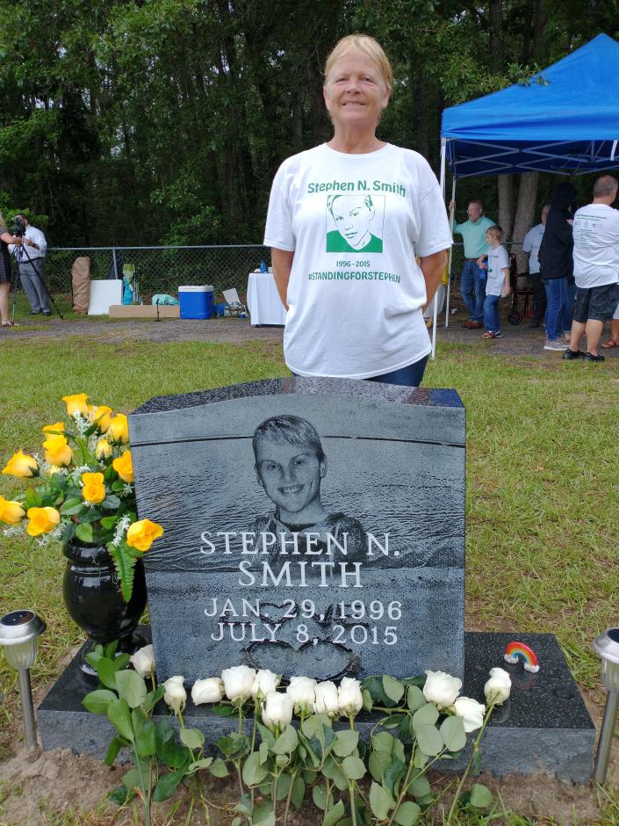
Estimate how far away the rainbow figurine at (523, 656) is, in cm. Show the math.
Edge pixels: (505, 651), (539, 666)
Real span ≈ 11.6 cm
Apparent span = √((539 − 505)² + (666 − 651)²) = 37 px
Focal length ≈ 690 px
Depth = focal length × real span ÷ apparent span = 690 × 11.6 ÷ 37 = 216.3 cm
